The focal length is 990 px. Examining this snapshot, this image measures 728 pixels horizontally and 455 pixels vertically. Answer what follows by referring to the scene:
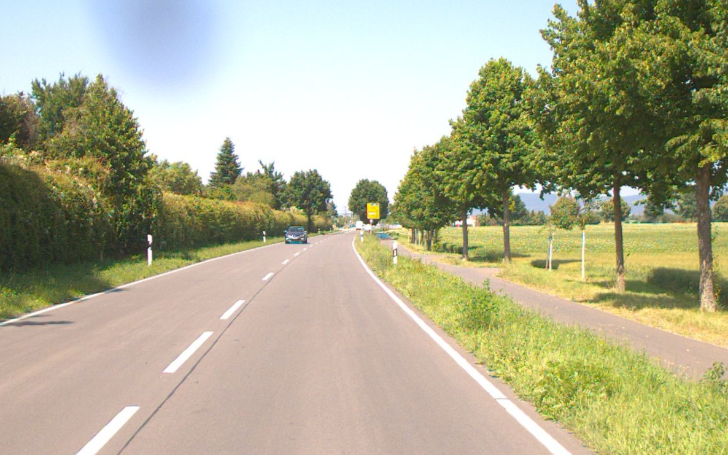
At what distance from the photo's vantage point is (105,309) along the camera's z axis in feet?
59.9

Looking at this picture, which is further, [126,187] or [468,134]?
[468,134]

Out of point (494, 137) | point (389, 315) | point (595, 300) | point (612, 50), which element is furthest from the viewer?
point (494, 137)

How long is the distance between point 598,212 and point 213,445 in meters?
35.1

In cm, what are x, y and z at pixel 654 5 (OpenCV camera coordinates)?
(769, -559, 2645)

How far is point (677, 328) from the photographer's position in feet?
71.4

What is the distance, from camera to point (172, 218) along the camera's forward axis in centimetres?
4584

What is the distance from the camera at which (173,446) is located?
273 inches

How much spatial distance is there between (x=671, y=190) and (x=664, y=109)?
7.81m

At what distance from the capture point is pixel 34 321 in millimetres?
15799

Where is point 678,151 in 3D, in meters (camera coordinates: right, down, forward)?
(7.66, -1.76, 24.35)

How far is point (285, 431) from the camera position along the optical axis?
748 centimetres

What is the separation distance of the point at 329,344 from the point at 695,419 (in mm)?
6321

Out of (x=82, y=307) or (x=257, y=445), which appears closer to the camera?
(x=257, y=445)

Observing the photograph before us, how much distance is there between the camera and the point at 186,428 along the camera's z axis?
24.8 feet

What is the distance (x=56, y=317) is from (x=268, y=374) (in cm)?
743

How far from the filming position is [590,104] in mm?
24815

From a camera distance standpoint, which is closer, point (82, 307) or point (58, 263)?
point (82, 307)

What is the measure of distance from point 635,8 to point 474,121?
1196 inches

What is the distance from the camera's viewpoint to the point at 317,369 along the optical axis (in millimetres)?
10772

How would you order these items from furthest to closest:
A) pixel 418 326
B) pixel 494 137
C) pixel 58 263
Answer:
pixel 494 137 → pixel 58 263 → pixel 418 326

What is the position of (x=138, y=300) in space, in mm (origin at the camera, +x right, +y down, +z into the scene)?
(-4597, 1420, 20109)

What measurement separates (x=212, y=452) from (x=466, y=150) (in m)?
48.3
